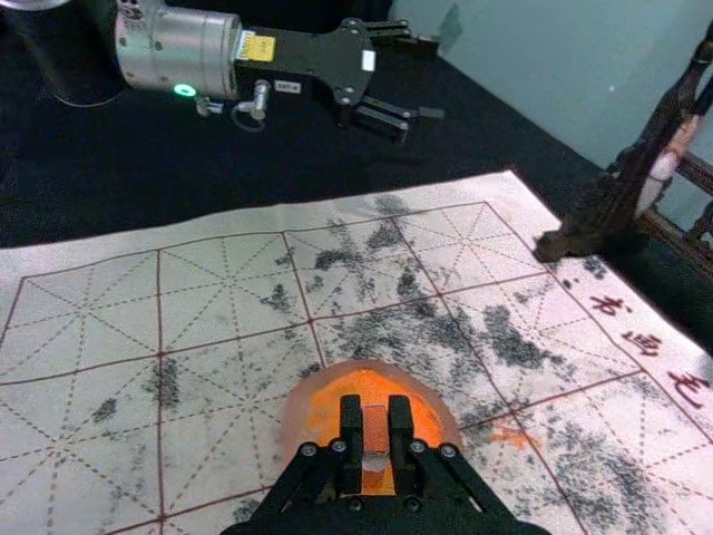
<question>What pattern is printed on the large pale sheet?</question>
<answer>A grid of squares with dashed guide lines</answer>
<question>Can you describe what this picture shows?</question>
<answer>A black gripper holds a small block over a round orange patch on a stained, gridded practice sheet, with another robot arm behind it and a dark carved stand on the right.</answer>
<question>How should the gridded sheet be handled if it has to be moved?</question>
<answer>Lift it gently by its edges with nothing resting on it, so it doesn't crease or tear.</answer>
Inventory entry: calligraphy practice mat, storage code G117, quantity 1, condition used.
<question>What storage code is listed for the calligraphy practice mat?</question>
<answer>The storage code listed for the mat is G117.</answer>
<question>Which one is deeper in the image, point <451, 273> or point <137, 389>?</question>
<answer>point <451, 273></answer>
<question>Please determine how far apart point <451, 273> and the small orange-ended block at <373, 426> are. Round it. Spell it out.</question>
<answer>eight inches</answer>
<question>Which sits further from the lens, the small orange-ended block at <373, 426> or point <579, 138>?</question>
<answer>point <579, 138></answer>
